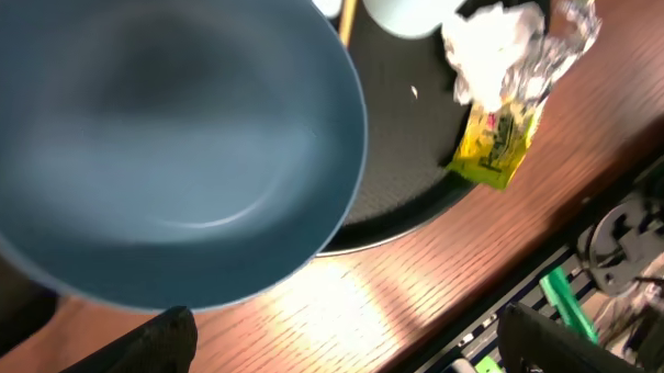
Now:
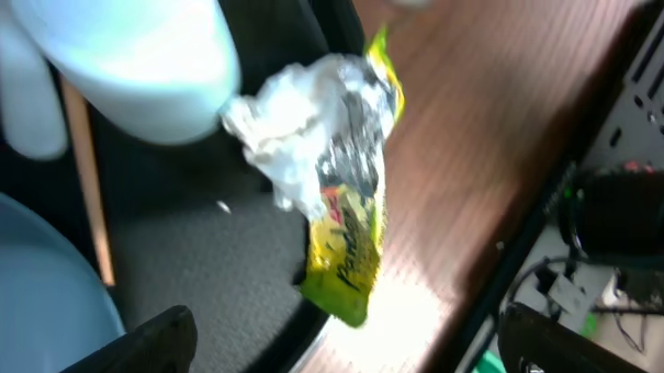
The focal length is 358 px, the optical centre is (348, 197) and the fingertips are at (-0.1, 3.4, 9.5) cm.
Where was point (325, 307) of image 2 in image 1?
[469, 177]
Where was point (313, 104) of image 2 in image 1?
[511, 33]
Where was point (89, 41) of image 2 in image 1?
out of view
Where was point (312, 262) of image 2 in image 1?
[460, 151]
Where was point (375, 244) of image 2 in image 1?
[526, 140]
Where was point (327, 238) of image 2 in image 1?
[479, 136]
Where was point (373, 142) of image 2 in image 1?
[551, 69]
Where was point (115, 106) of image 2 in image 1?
out of view
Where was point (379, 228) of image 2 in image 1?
[531, 130]
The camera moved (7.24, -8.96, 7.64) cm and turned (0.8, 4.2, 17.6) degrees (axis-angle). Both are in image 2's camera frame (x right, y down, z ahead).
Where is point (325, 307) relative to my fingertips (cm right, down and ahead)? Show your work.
In image 1: (469, 177)
Lens distortion: small
Corrected for the turn = (469, 177) rotated by (-0.8, -4.2, -17.6) degrees = (430, 151)
Shift in y = 151 - 307 = -156 px
Pixels from centre = 151 - 197 = -46 px
Depth = (focal length * move down - pixels from centre * move ahead) / shift = (358 * (-8.96) - (-46) * 7.64) / (-156) = (-3207.68 - (-351.44)) / (-156) = -2856.24 / (-156) = 18.3 cm
Right of the camera = (x - centre x) * depth / focal length = (325 - 348) * 18.3 / 358 = -1.2 cm
Down from the camera = (y - centre y) * depth / focal length = (307 - 197) * 18.3 / 358 = 5.6 cm
From the fingertips = (right, down, depth) - fingertips = (-1.2, 5.6, 18.3) - (-0.1, 3.4, 9.5) = (-1.1, 2.2, 8.8) cm
Would the fingertips close on that exact spot? no
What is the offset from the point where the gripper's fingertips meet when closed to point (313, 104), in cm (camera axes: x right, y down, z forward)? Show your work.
In image 1: (511, 33)
Lens distortion: small
Corrected for the turn = (511, 33) rotated by (-0.8, -4.2, -17.6) degrees = (426, 7)
Shift in x = 426 - 313 = 113 px
Pixels from centre = 426 - 348 = 78 px
Depth = (focal length * move right - pixels from centre * move ahead) / shift = (358 * 7.24 - 78 * 7.64) / 113 = (2591.92 - 595.92) / 113 = 1996 / 113 = 17.7 cm
Right of the camera = (x - centre x) * depth / focal length = (313 - 348) * 17.7 / 358 = -1.7 cm
Down from the camera = (y - centre y) * depth / focal length = (104 - 197) * 17.7 / 358 = -4.6 cm
From the fingertips = (right, down, depth) - fingertips = (-1.7, -4.6, 17.7) - (-0.1, 3.4, 9.5) = (-1.6, -8.0, 8.2) cm
Would the fingertips close on that exact spot? no
